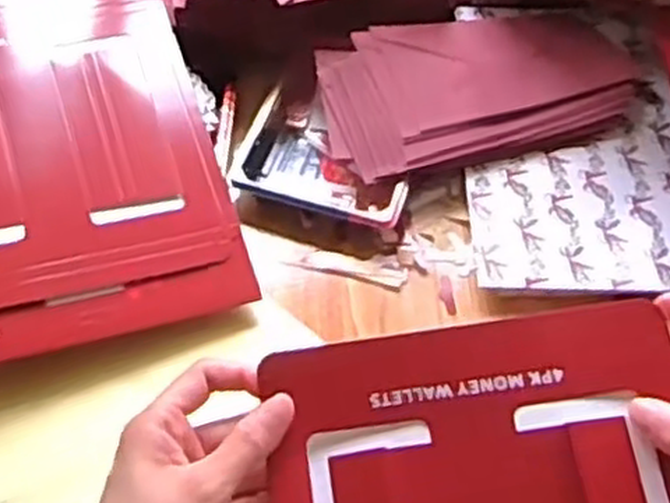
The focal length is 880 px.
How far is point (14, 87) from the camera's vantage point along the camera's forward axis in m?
0.570

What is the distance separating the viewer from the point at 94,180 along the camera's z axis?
1.795ft

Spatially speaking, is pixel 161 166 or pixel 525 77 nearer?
pixel 161 166

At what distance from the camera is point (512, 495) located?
409 millimetres

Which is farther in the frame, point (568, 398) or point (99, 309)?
point (99, 309)

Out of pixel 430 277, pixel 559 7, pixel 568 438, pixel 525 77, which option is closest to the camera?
pixel 568 438

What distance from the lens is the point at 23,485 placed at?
0.464 m

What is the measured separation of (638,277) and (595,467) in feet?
0.584

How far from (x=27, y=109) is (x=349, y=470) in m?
0.321

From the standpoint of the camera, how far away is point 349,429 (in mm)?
424

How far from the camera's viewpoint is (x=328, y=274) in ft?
1.822

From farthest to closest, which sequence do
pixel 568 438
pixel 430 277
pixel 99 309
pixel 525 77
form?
pixel 525 77 > pixel 430 277 > pixel 99 309 > pixel 568 438

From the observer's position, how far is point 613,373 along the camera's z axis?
1.391 feet

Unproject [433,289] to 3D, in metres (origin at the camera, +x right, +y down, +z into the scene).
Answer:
(0.061, 0.024, 0.556)

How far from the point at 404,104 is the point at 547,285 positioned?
150 millimetres

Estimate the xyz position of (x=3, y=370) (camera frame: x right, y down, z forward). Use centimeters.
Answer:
(-19.2, 6.9, 50.4)

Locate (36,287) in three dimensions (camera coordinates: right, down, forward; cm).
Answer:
(-17.4, 2.1, 50.6)

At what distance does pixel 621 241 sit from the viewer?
569 mm

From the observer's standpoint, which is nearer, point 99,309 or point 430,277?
point 99,309

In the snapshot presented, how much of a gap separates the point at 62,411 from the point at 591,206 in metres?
0.353

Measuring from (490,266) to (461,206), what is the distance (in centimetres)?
5.3

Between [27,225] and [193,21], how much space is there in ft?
0.697

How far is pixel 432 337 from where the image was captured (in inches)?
17.08
